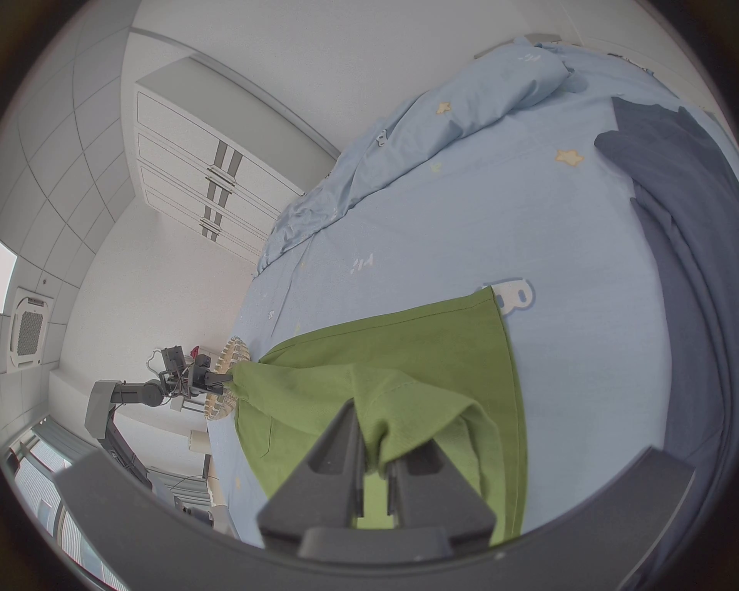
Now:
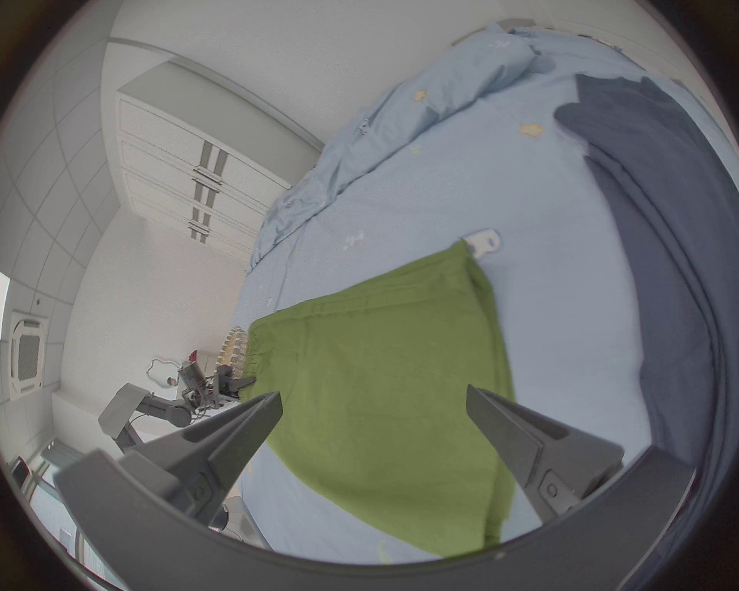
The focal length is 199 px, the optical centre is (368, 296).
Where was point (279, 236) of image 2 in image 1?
[287, 245]
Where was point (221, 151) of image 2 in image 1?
[235, 152]
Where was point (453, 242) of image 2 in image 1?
[478, 289]
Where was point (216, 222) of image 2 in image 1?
[228, 222]
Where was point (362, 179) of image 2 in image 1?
[376, 195]
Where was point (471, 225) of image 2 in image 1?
[497, 267]
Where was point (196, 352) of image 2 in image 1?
[198, 348]
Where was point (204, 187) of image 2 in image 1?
[218, 187]
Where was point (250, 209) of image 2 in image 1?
[262, 212]
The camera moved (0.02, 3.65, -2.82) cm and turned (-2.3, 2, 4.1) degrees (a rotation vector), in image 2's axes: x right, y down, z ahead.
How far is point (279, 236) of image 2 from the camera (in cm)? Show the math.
Same point in image 1: (287, 245)
Lens distortion: small
Without the rotation = (287, 245) rotated by (2.3, -2, -4.1) degrees = (274, 242)
Disparity in y = 242 - 236 = 6 px, too small to triangulate
Depth ≈ 80.3 cm
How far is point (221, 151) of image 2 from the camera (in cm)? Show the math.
Same point in image 1: (235, 152)
Lens distortion: too large to triangulate
Depth ≈ 88.1 cm
